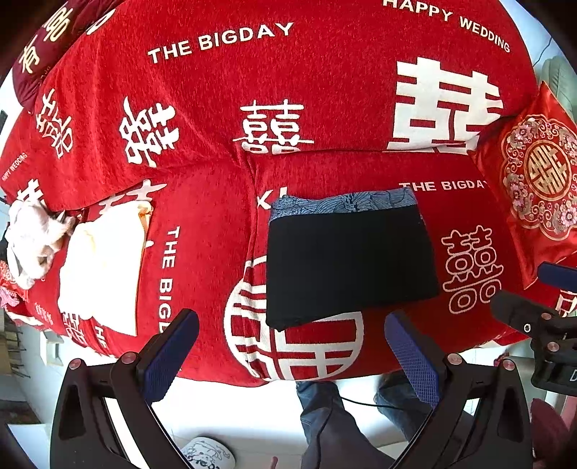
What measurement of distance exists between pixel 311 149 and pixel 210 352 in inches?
18.93

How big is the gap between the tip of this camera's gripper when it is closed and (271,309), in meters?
0.21

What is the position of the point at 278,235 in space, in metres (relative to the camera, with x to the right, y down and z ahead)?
(-0.019, -0.014, 0.350)

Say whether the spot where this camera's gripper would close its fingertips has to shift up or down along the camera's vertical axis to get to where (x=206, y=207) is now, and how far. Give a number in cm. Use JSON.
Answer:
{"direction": "up", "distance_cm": 12.1}

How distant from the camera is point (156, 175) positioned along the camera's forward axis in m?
0.54

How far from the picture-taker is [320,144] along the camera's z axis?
45.8 cm

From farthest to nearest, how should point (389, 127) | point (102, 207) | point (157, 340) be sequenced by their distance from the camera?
1. point (102, 207)
2. point (389, 127)
3. point (157, 340)

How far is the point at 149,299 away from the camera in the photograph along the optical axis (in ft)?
1.34

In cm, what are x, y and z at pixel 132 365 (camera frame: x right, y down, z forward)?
(-6.3, 4.8, 6.3)

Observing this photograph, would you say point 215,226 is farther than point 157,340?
Yes

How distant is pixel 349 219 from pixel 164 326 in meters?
0.42

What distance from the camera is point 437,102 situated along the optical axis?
0.36m

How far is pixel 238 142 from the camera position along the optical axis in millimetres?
478

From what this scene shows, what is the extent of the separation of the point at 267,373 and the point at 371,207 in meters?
0.37

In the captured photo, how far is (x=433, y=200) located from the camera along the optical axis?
411mm

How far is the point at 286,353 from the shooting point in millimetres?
368

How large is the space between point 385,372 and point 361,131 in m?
0.51

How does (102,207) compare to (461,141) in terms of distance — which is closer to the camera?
(461,141)

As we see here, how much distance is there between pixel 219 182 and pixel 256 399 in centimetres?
80.8

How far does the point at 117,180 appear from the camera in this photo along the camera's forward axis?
1.598ft

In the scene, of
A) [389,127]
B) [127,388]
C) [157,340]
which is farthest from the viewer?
[389,127]

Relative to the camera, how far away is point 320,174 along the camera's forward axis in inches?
19.03

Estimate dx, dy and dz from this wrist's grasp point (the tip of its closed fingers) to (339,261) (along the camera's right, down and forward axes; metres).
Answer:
(0.072, -0.010, 0.194)

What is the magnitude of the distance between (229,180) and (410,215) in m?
0.42

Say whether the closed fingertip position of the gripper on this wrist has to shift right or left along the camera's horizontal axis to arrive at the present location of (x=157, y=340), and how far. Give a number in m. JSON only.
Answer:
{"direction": "left", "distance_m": 0.061}

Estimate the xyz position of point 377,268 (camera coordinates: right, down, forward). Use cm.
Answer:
(12.9, 3.5, 31.1)

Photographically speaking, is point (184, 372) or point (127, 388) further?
point (184, 372)
